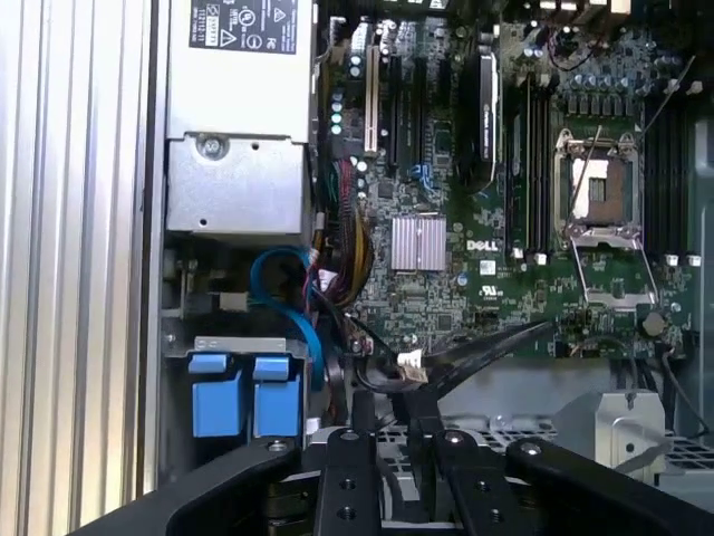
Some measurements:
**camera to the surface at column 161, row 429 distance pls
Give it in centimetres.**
21.1

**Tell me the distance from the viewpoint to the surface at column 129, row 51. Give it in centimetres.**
36.6

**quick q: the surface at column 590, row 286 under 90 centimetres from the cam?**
yes

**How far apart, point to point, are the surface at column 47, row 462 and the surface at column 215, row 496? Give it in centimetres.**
35.8

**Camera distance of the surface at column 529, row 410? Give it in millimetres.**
377

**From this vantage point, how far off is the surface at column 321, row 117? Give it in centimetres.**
33.9

